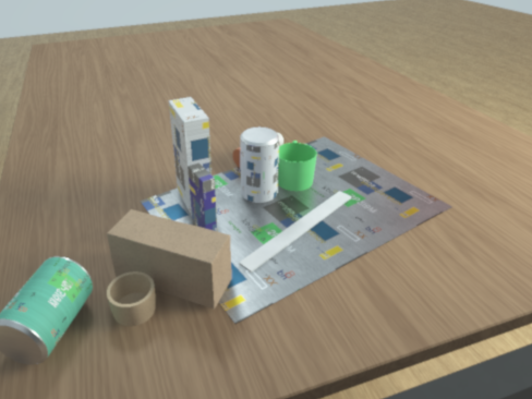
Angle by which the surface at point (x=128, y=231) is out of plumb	90 deg
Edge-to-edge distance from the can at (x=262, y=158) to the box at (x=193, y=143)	2.4 inches
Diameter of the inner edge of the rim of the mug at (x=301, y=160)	2.9 inches
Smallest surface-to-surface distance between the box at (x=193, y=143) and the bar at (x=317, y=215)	4.8 inches
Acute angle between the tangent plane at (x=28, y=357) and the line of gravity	0 deg
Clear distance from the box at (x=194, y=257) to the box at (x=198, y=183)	2.1 inches
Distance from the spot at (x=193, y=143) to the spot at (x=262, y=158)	4.8 inches
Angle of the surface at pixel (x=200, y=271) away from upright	0 deg
